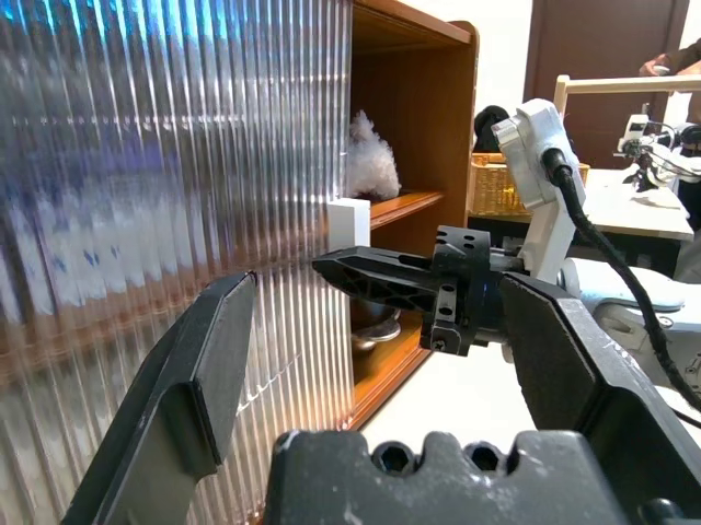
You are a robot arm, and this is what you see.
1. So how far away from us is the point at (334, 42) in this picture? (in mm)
257 mm
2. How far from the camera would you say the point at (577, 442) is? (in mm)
62 mm
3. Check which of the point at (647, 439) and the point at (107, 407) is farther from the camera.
the point at (107, 407)
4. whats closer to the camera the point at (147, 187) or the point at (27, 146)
the point at (27, 146)
